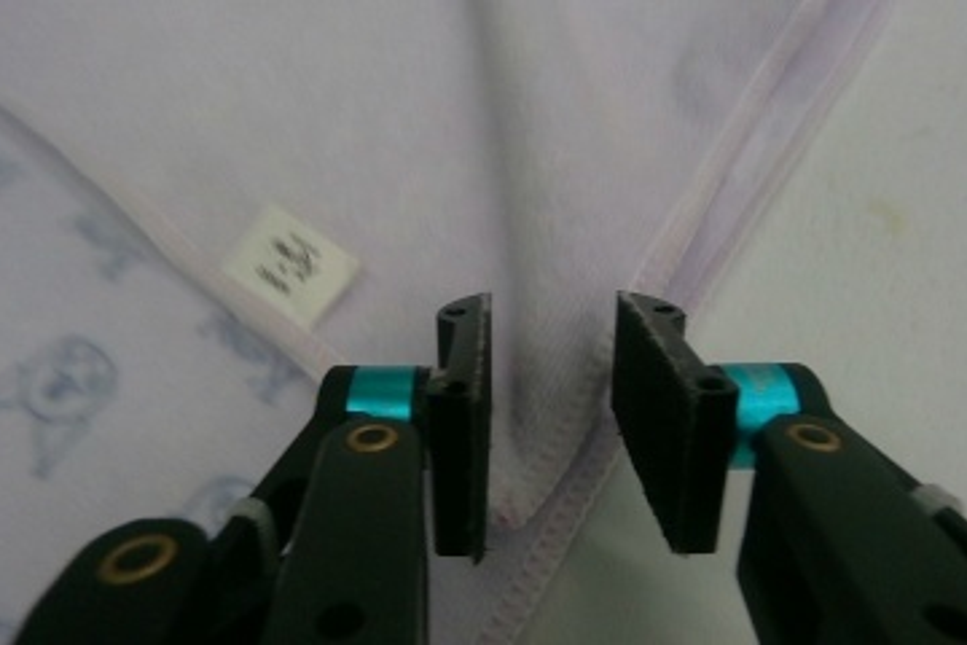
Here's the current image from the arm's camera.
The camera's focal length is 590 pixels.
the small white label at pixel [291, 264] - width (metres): 0.021
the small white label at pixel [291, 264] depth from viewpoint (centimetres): 13.9
